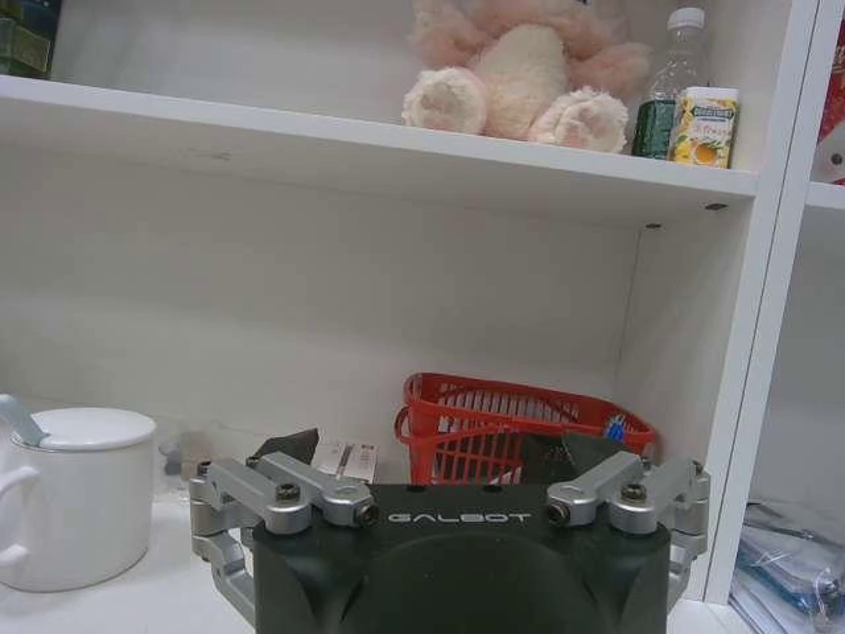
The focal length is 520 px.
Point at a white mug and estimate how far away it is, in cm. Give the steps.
Position in the image: (73, 490)
Endpoints: (78, 408), (78, 588)
Apparent size = 588 - 408 = 180 px
True size ~ 11.8 cm
Depth = focal length * true size / apparent size = 520 * 11.8 / 180 = 34.1 cm
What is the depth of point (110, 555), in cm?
33.7
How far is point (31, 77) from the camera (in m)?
0.549
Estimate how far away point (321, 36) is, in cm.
63.6
